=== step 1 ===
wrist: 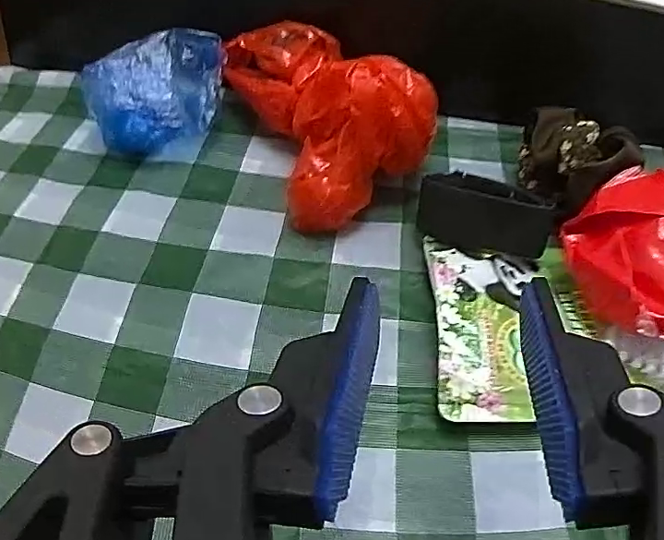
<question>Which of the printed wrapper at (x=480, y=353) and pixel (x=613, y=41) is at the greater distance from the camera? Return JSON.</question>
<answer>{"answer": "pixel (x=613, y=41)"}</answer>
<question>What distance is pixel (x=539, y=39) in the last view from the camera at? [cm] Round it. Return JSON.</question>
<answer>{"answer_cm": 29}</answer>
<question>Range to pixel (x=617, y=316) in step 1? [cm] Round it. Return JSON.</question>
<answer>{"answer_cm": 21}</answer>
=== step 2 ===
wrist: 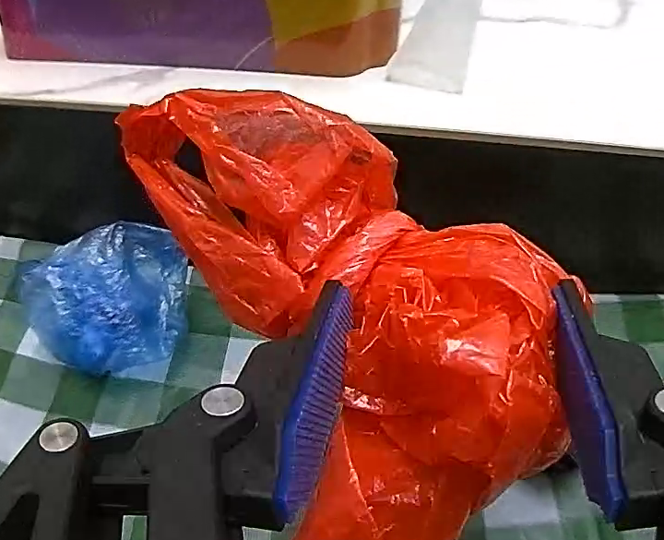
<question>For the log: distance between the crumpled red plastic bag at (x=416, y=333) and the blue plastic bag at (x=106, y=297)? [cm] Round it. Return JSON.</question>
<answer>{"answer_cm": 19}</answer>
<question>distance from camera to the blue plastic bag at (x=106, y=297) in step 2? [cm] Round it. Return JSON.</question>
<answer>{"answer_cm": 25}</answer>
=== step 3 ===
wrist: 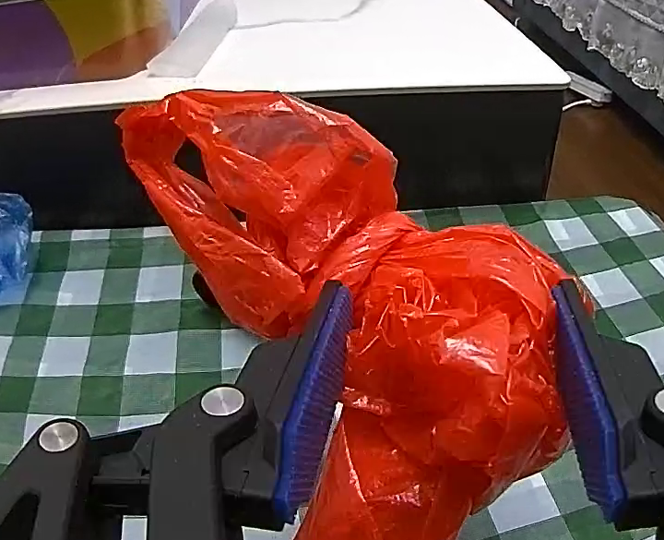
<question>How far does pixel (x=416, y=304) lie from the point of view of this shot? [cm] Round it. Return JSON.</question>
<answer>{"answer_cm": 11}</answer>
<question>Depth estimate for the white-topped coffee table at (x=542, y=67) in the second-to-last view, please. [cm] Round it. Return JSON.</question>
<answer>{"answer_cm": 27}</answer>
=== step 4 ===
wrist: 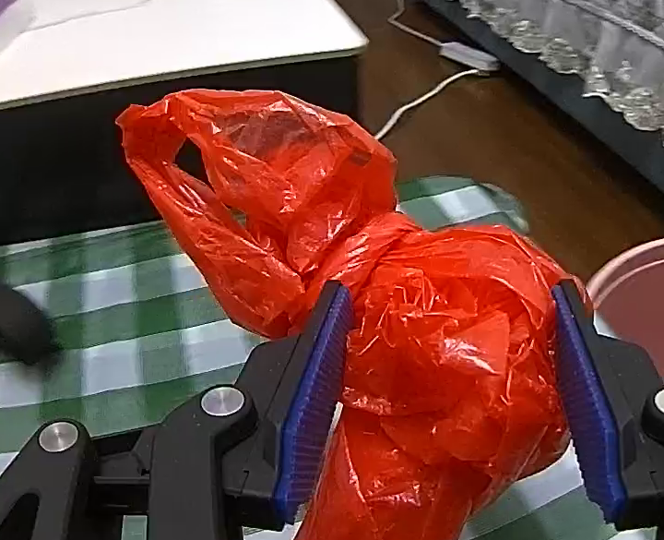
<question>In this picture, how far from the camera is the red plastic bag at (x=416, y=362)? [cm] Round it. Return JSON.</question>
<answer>{"answer_cm": 10}</answer>
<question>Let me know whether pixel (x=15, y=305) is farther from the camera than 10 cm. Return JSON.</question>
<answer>{"answer": true}</answer>
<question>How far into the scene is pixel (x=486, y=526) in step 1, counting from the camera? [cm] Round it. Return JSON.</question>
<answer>{"answer_cm": 18}</answer>
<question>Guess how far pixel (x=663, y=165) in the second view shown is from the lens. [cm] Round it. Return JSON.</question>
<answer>{"answer_cm": 23}</answer>
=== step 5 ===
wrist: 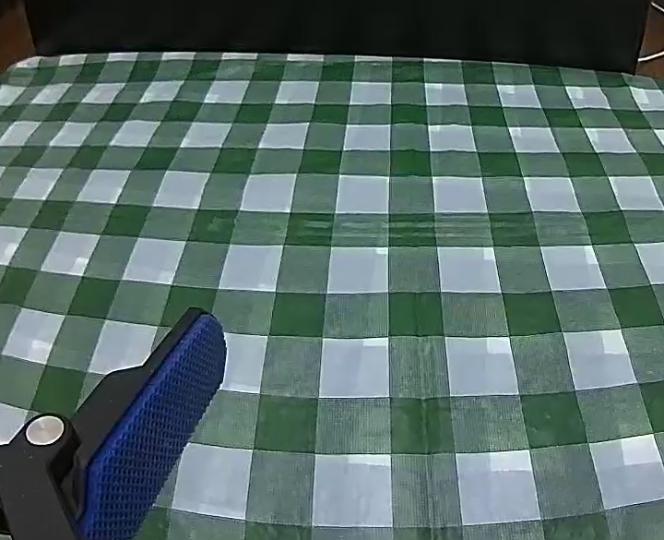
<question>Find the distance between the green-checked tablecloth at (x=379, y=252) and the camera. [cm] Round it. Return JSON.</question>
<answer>{"answer_cm": 31}</answer>
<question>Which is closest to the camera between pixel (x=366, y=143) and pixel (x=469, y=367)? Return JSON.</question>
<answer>{"answer": "pixel (x=469, y=367)"}</answer>
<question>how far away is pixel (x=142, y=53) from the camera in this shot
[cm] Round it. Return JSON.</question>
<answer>{"answer_cm": 47}</answer>
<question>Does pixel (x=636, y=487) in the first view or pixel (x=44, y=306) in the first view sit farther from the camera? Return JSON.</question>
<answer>{"answer": "pixel (x=44, y=306) in the first view"}</answer>
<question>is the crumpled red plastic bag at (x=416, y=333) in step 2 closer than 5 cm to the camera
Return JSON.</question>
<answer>{"answer": false}</answer>
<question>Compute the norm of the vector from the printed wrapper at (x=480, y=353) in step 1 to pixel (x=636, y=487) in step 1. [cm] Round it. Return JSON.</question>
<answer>{"answer_cm": 14}</answer>
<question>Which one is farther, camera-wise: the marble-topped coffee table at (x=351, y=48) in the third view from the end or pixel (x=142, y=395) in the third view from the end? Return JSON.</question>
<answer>{"answer": "marble-topped coffee table at (x=351, y=48) in the third view from the end"}</answer>
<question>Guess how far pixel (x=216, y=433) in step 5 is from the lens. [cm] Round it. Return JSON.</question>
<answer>{"answer_cm": 24}</answer>
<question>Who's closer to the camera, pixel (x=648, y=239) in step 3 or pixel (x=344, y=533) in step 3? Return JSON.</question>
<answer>{"answer": "pixel (x=344, y=533) in step 3"}</answer>
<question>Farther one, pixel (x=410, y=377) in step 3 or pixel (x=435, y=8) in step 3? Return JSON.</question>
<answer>{"answer": "pixel (x=435, y=8) in step 3"}</answer>
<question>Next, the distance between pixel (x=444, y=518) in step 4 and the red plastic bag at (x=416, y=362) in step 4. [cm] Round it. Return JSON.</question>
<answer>{"answer_cm": 4}</answer>
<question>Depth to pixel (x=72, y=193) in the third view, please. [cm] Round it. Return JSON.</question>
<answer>{"answer_cm": 38}</answer>
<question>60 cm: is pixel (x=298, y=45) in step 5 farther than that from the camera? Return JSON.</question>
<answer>{"answer": false}</answer>
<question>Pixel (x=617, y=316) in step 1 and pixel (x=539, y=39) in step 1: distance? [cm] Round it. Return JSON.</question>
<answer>{"answer_cm": 18}</answer>
